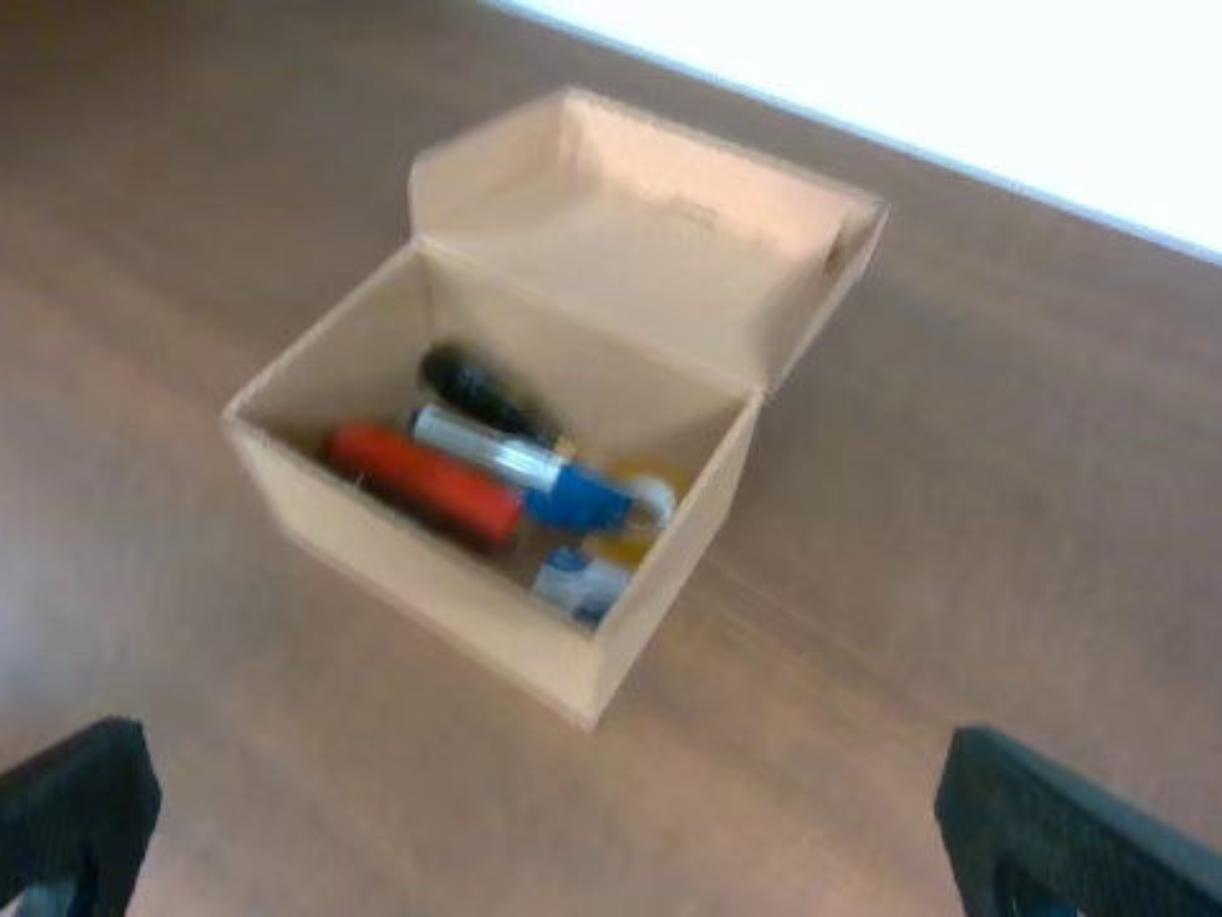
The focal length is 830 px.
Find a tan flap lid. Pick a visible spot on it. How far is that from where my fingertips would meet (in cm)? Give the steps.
Where the fingertips would meet: at (548, 758), depth ≈ 9.5 cm
Tan flap lid: at (663, 230), depth ≈ 44.5 cm
Ahead = object depth − fingertip depth = 44.5 − 9.5 = 35.0 cm
Right of the fingertips ≈ 6.1 cm
Down from the fingertips ≈ -15.6 cm
Straight-line distance = √(ahead² + right² + down²) = √(35.0² + 6.1² + (-15.6)²) = 38.8 cm
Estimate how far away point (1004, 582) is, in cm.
40.8
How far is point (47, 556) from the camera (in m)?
0.429
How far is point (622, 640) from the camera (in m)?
0.335
